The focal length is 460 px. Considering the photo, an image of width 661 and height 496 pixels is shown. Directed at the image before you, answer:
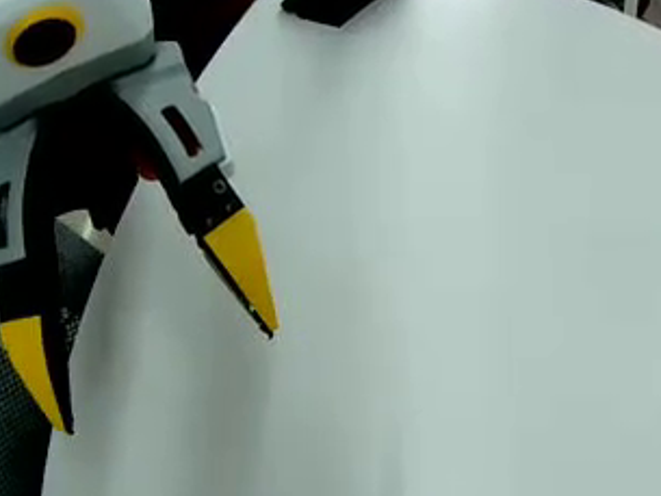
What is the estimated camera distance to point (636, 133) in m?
0.35

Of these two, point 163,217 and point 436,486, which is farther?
point 163,217

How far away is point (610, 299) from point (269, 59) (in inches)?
13.16

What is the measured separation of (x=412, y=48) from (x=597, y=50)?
0.724 ft

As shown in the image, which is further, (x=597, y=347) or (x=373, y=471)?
(x=597, y=347)

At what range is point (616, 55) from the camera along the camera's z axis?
0.42 meters

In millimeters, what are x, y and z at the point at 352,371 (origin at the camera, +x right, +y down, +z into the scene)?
(11, 65, 236)

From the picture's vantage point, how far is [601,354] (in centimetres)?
23.6

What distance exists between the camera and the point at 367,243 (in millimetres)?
277

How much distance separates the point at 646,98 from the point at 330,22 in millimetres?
329

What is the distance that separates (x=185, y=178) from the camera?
0.550 feet

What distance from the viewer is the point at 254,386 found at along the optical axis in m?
0.23

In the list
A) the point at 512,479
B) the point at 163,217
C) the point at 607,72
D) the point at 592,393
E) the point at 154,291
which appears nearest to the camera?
the point at 512,479

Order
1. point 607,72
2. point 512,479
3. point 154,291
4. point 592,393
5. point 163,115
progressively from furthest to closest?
point 607,72
point 154,291
point 592,393
point 512,479
point 163,115

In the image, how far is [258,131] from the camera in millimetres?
331

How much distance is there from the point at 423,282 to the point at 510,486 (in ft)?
0.41

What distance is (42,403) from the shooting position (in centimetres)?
14.7

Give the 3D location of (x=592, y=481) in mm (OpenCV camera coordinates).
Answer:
(142, 126, 196)

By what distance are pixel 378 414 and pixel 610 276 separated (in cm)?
18.2

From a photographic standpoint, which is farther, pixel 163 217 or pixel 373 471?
pixel 163 217

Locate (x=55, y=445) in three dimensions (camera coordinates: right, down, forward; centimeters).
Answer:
(-16.9, 10.2, 21.6)

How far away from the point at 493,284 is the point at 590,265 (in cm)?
7.6

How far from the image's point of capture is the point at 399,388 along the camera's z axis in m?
0.23
